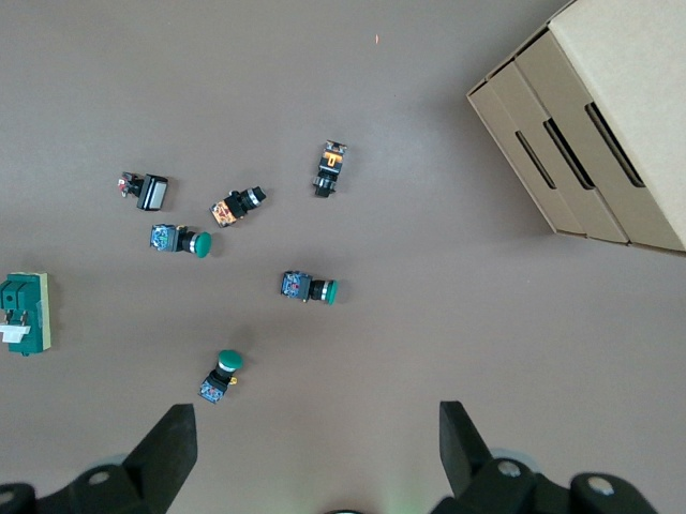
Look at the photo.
Please tell me the depth of point column 367, row 379 as seen from the camera.
A: 30 cm
B: 65 cm
=> B
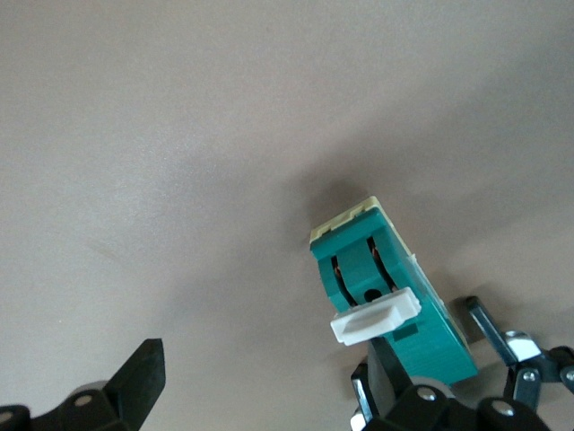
Please tell me the depth of point column 81, row 57 as seen from the camera.
A: 39 cm
B: 19 cm
C: 9 cm
D: 82 cm
=> B
